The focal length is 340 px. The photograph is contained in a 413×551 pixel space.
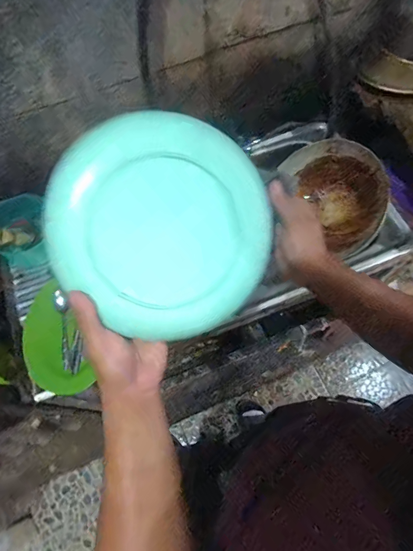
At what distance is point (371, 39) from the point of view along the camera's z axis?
2.094ft

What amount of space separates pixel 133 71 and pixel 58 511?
142.1 centimetres

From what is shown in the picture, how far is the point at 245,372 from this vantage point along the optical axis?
1365 mm

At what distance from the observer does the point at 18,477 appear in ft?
4.006

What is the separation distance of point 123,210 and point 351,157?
62.1 cm

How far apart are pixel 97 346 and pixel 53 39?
1.559 ft

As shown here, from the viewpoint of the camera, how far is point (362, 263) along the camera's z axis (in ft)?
2.531

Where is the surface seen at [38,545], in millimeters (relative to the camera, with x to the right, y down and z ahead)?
(-585, 940, 1180)

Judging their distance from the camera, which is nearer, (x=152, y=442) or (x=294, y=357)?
(x=152, y=442)

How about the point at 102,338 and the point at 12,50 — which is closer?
the point at 102,338

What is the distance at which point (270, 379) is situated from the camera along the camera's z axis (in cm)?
136.5

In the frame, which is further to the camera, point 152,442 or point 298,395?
point 298,395

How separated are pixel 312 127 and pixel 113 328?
0.755 metres

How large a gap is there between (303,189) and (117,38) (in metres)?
0.535

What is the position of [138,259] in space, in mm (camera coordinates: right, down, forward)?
(-72, -16, 360)

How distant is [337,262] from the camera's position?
419 mm

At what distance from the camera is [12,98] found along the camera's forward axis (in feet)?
1.831

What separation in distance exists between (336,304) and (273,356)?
984 mm

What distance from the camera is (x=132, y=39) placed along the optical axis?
52.7 cm

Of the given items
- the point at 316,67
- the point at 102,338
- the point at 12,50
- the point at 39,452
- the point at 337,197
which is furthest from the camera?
the point at 39,452

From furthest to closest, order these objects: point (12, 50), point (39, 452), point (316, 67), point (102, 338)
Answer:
point (39, 452)
point (316, 67)
point (12, 50)
point (102, 338)

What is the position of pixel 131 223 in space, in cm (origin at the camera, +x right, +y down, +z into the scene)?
(-7.7, -5.3, 35.0)

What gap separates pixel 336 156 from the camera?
0.785 metres
